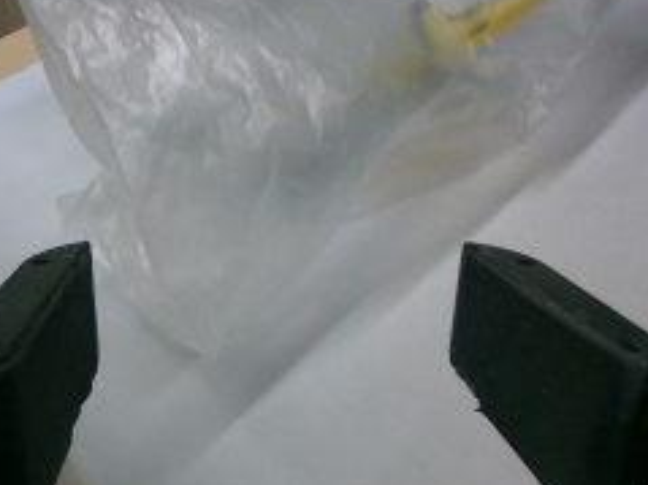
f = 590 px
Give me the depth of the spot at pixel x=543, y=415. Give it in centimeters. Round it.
It's roughly 9 centimeters from the lens.
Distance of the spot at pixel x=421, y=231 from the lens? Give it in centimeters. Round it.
Maybe 28 centimeters.
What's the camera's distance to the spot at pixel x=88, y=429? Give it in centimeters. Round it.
About 21 centimeters from the camera.
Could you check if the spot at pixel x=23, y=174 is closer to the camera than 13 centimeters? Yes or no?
no
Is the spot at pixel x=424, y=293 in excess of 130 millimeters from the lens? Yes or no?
yes
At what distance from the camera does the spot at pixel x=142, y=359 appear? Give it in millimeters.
Maybe 226 millimeters.
